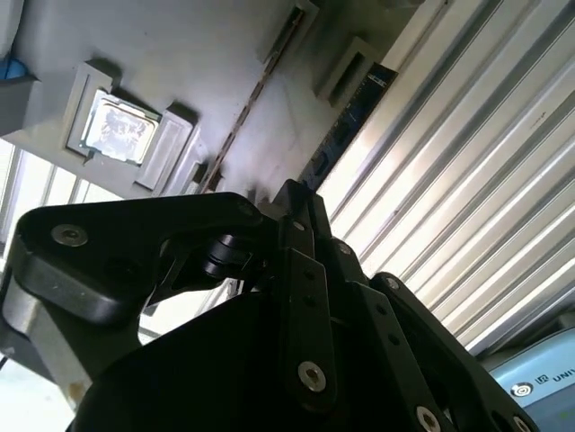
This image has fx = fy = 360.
Give the depth of the surface at column 39, row 92 relative to the camera. (Unit: centimeters) Leave out the unit.
Answer: 20.1
For the log: distance between the surface at column 257, row 49 and the surface at column 119, row 238 in centimeters? Leave out the unit.
Answer: 14.8
Can you estimate how far the surface at column 181, row 236 is from the surface at column 317, row 264 in centimeters? Leave out the unit.
Answer: 3.7
